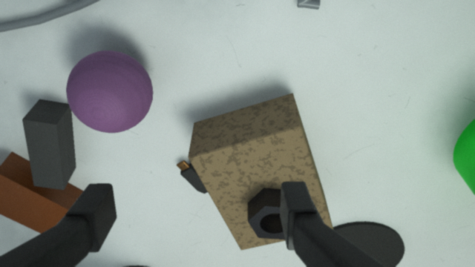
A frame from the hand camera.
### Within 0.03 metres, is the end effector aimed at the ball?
no

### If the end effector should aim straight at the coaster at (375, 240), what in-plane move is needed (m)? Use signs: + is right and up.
[0.143, -0.139]

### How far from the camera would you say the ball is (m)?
0.201

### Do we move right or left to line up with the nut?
right

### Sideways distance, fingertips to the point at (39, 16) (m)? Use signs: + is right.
-0.102

